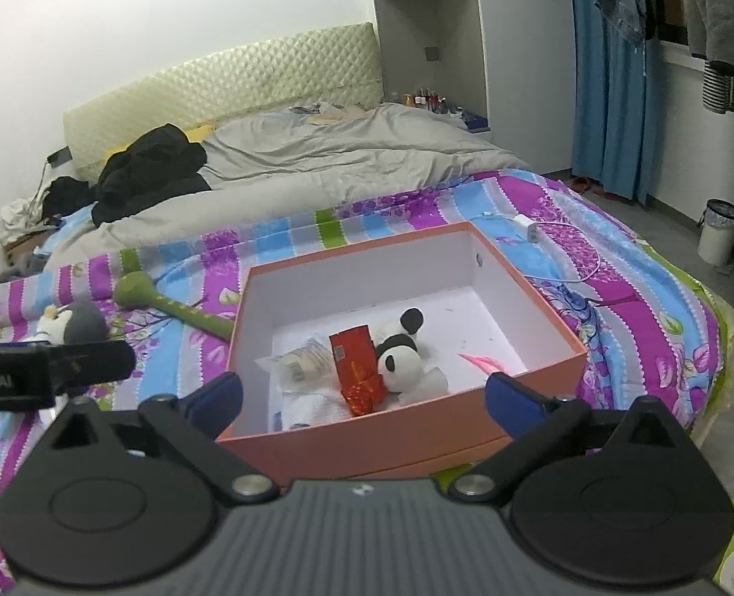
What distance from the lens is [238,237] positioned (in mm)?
787

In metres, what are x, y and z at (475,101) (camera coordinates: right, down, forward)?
(0.600, -1.069, 1.824)

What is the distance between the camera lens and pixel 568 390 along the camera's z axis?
1.044ft

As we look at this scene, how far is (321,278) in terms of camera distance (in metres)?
0.557

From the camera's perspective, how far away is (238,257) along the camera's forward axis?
2.517ft

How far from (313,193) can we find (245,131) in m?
0.528

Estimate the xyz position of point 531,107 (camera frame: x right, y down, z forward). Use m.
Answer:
(0.941, -1.076, 1.821)

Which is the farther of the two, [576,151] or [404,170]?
[576,151]

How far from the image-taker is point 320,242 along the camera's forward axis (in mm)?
781

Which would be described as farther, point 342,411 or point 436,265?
point 436,265

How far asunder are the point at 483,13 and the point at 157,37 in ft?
5.635

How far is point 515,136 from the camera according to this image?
6.217 ft

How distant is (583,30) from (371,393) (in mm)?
2389

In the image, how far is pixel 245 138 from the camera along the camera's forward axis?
3.697 ft

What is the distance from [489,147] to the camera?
3.465ft

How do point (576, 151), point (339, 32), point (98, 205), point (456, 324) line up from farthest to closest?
1. point (576, 151)
2. point (339, 32)
3. point (98, 205)
4. point (456, 324)

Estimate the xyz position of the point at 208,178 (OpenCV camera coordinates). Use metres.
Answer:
(-0.502, -0.378, 1.088)

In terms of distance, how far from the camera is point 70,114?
4.728ft

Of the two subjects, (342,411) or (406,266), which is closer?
(342,411)

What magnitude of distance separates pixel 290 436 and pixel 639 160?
90.46 inches

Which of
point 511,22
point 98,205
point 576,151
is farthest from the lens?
point 576,151

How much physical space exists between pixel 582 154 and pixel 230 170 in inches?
82.94

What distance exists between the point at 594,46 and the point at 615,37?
0.199 meters
